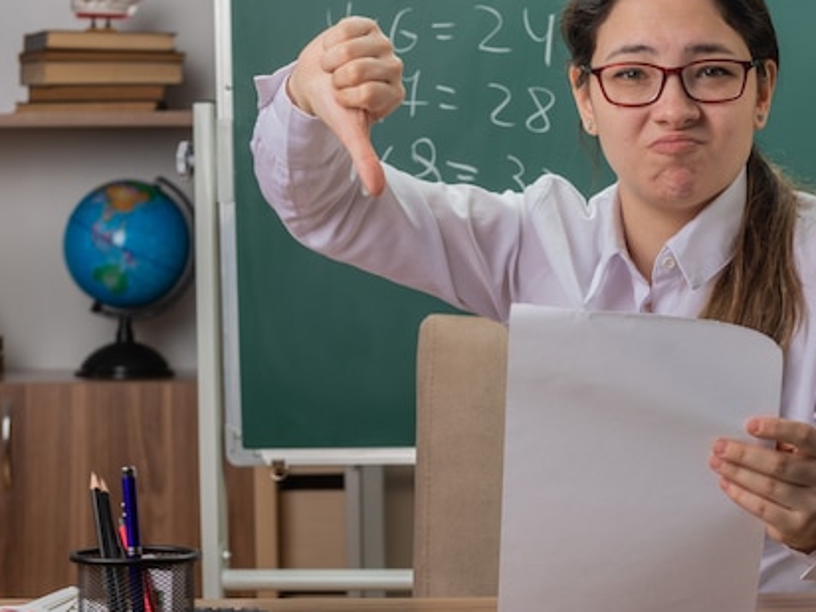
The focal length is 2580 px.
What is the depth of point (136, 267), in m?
3.457
